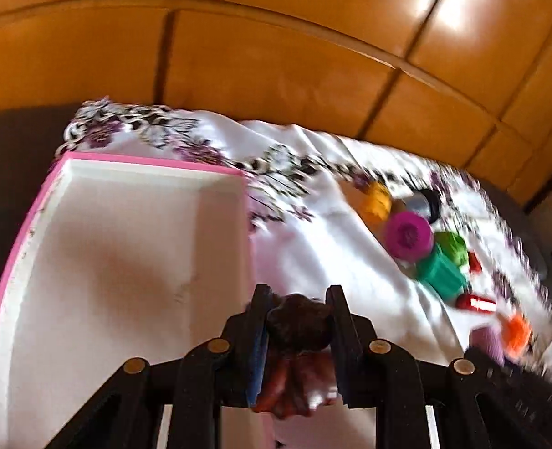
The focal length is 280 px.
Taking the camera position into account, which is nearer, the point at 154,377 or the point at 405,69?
the point at 154,377

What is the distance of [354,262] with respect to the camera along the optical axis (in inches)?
10.58

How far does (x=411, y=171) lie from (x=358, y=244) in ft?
0.85

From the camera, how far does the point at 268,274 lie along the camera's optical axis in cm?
23.5

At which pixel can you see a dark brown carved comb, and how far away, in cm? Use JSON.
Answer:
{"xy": [299, 327], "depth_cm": 9.6}

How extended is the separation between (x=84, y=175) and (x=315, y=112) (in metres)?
0.38

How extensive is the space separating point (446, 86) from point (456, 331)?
1.531ft

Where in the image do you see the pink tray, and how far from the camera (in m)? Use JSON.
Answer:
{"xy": [154, 163], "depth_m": 0.241}

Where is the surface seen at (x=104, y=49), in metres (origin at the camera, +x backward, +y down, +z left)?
(-0.287, -0.248, 0.254)

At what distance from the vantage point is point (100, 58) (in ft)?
0.97

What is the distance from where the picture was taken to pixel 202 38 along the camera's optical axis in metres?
0.32

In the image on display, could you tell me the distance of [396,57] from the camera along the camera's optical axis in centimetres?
38.8

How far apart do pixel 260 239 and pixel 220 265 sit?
5.0 cm

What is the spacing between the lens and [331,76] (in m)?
0.41

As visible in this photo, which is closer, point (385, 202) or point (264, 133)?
point (385, 202)

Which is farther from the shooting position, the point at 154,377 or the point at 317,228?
the point at 317,228

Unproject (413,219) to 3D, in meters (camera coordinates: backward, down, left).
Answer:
(-0.290, -0.005, -0.155)

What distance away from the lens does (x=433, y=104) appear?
0.47m

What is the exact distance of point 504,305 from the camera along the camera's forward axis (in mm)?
308
